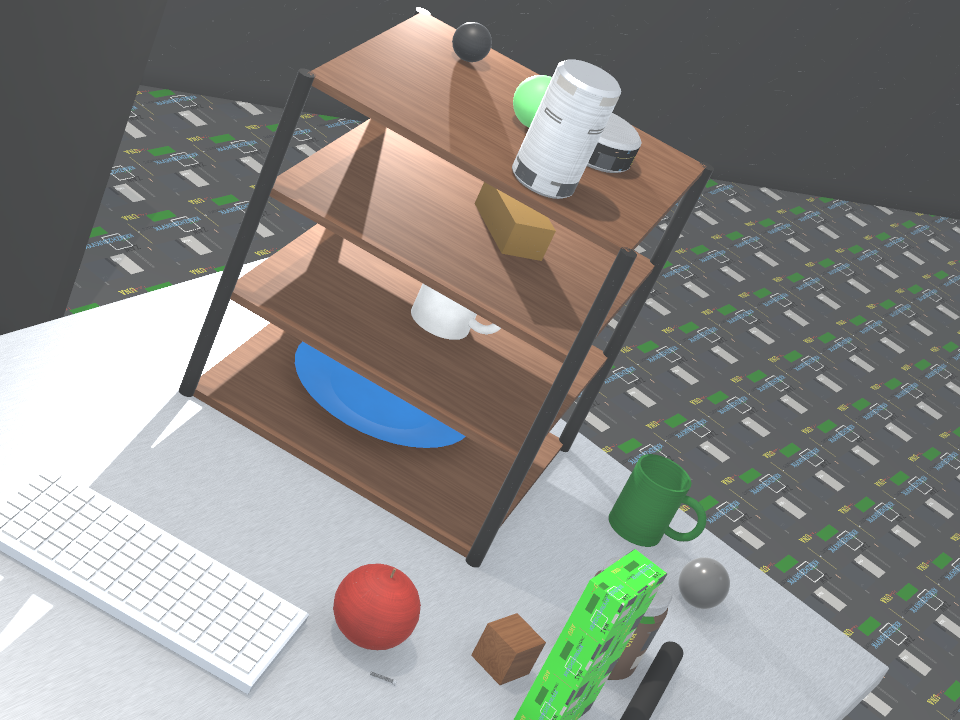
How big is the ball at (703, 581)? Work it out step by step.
Physical size ~ 5.5 cm
Endpoints: (692, 560), (715, 605)
Size in pixels = sqrt((715 - 692)**2 + (605 - 560)**2) = 51 px
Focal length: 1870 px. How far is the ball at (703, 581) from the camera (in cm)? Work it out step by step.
Distance from the camera = focal length * physical size / size in pixels = 1870 * 5.5 / 51 = 201.7 cm
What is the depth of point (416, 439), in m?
2.090
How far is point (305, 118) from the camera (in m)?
4.722
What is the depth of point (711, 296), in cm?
478.6
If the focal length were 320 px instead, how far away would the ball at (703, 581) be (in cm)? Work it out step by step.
Distance from the camera = focal length * physical size / size in pixels = 320 * 5.5 / 51 = 34.5 cm
